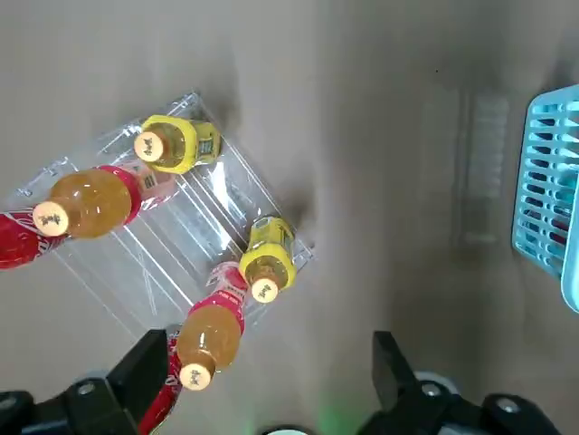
(1) The yellow bottle at (174, 144) — how much sideways and how much up or down to line up? Report lengths in inches.
Solution: 5 to the left, 4 up
(2) How far does the hand have to reach forward to get level with the yellow bottle at (174, 144)? Report lengths in inches. Number only.
Solution: 9
